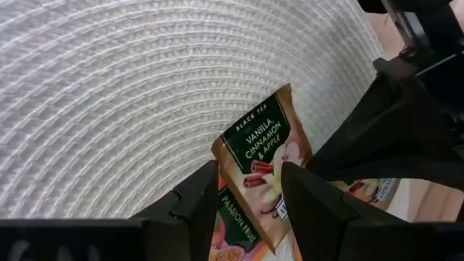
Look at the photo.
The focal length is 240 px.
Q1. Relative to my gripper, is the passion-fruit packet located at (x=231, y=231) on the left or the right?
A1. left

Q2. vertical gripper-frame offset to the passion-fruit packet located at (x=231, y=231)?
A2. down 3.9cm

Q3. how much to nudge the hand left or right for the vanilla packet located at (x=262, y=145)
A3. right 0.6cm

